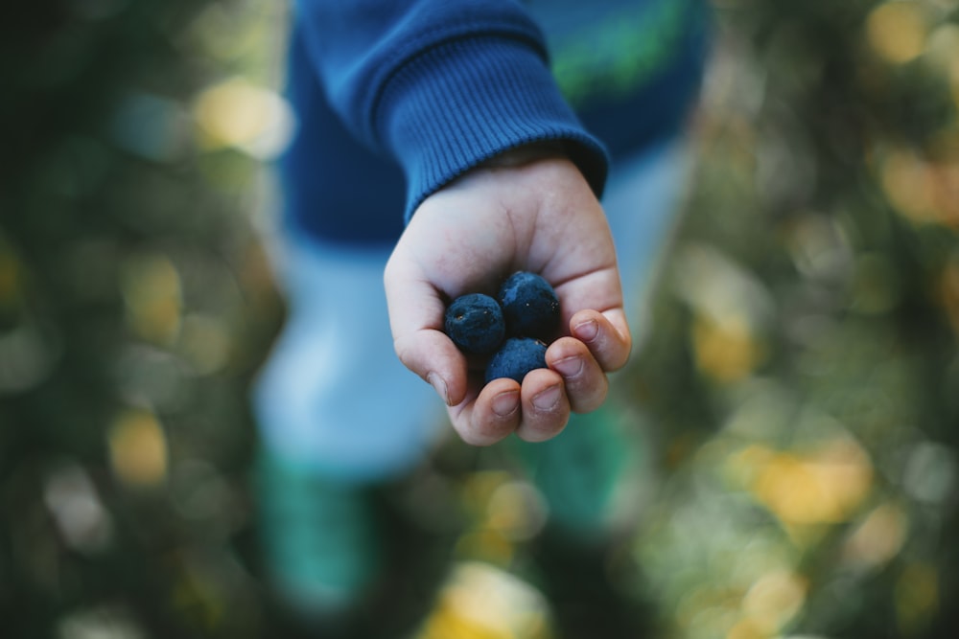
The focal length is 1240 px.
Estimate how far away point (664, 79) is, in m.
0.557
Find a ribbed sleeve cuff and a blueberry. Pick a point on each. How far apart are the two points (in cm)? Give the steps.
Ribbed sleeve cuff: pixel (478, 112), depth ≈ 38.6 cm
Blueberry: pixel (529, 306), depth ≈ 36.8 cm
Gap in the image plane ≈ 6.2 cm
Depth gap = 38.6 − 36.8 = 1.8 cm
Distance = √(gap in the image plane² + depth gap²) = √(6.2² + 1.8²) = 6.5 cm
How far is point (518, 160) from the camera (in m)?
0.384
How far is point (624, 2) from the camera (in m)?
0.524
